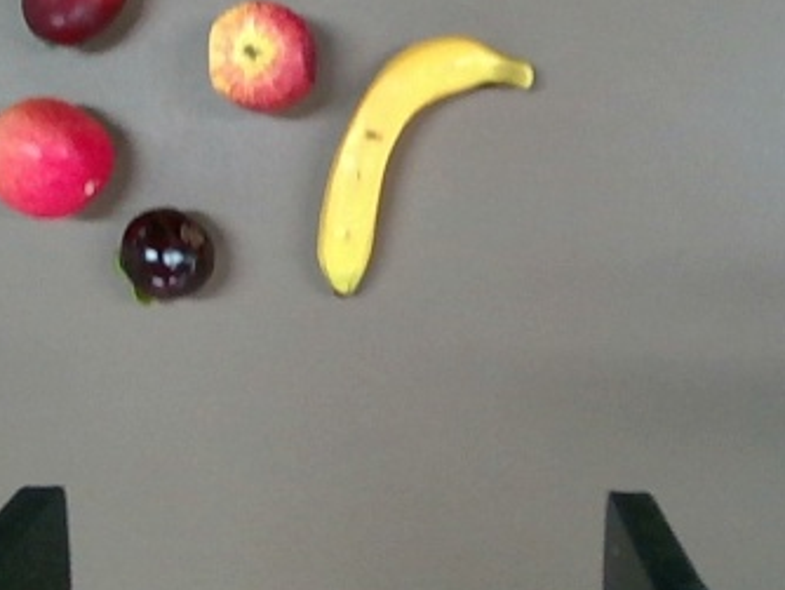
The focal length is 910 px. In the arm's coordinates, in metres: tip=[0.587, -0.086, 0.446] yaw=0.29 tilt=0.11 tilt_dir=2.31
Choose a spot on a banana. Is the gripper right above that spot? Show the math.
Banana: at (428, 71)
Going straight down, the gripper lands at: (411, 292)
Error right in the picture ≈ 0.015 m
Error up in the picture ≈ 0.144 m
Picture right, in the arm's axes = (cos(yaw), sin(yaw)) = (cos(0.29), sin(0.29)) = (0.958, 0.286)
Picture up, in the arm's axes = (-sin(yaw), cos(yaw)) = (-0.286, 0.958)
Move = error right × picture right + error up × picture up = 0.015 × (0.958, 0.286) + 0.144 × (-0.286, 0.958) = (-0.027, 0.142) m
New position = tip + move = (0.587, -0.086) + (-0.027, 0.142) = (0.560, 0.056) m
Distance to move = √((-0.027)² + 0.142²) = 0.145 m
Lined up (within 0.02 m)? 0.145 ≥ 0.02, so no
